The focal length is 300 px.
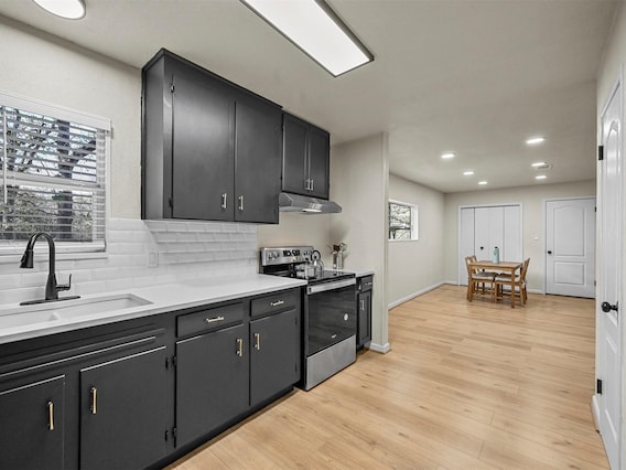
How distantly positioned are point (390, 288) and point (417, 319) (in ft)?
2.77

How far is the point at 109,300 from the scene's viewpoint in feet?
6.12

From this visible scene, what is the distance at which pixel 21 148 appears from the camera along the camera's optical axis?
5.42 feet

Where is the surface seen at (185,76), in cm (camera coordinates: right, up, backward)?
(-88, 109, -205)

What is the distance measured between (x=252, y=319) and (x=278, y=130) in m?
1.69

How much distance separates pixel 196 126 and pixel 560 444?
3207mm

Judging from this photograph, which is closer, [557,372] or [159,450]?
[159,450]

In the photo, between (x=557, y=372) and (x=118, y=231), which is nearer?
(x=118, y=231)

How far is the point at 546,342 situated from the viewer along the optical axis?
3930 mm

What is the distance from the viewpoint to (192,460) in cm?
176

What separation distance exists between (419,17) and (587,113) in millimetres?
2457

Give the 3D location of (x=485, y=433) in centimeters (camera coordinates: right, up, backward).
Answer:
(116, -134, -212)

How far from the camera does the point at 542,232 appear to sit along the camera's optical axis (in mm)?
7052

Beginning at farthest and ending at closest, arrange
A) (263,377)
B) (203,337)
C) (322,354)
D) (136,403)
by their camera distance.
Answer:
(322,354)
(263,377)
(203,337)
(136,403)

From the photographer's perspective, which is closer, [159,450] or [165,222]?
[159,450]

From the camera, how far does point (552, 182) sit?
22.3 ft

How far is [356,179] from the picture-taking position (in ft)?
12.2

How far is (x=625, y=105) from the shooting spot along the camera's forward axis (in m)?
1.51

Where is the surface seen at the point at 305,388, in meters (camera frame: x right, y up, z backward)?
(-0.07, -1.31, -2.60)

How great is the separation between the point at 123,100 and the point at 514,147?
452 cm

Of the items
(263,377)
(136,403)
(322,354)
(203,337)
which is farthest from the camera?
(322,354)

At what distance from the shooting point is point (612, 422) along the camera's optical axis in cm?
182

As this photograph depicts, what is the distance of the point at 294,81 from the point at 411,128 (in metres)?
1.63
